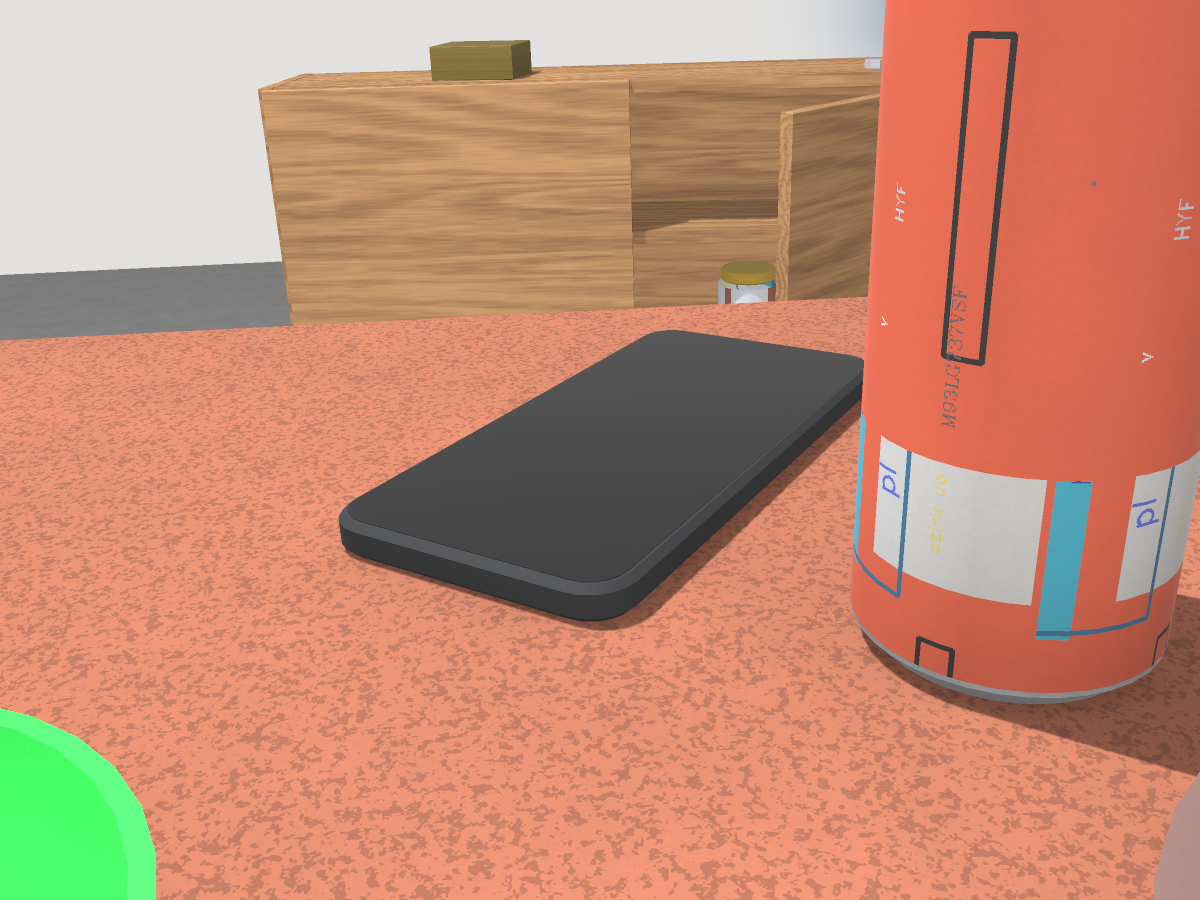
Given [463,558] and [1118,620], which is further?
[463,558]

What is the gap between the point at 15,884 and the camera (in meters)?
0.144

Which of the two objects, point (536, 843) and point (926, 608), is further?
point (926, 608)

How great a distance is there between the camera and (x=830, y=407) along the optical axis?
11.49 inches

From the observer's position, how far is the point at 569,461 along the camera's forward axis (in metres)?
0.263

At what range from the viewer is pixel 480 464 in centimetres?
26.3

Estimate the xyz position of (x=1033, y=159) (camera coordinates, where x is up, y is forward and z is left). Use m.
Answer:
(0.038, 0.153, -0.057)

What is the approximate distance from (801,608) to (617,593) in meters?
0.035

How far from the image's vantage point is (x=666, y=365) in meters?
0.321

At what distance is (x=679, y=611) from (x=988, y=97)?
106 millimetres

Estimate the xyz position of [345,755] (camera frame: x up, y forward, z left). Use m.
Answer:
(-0.048, 0.182, 0.040)

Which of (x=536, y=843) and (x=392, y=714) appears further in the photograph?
(x=392, y=714)

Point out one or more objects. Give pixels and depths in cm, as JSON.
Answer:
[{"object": "phone", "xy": [607, 473], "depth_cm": 25.6}]

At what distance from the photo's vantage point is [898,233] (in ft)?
0.564

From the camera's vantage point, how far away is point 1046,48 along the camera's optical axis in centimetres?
14.7

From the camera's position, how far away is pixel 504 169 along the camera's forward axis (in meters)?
1.404

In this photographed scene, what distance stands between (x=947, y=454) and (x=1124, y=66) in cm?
5.8

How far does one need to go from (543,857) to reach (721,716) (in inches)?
1.62
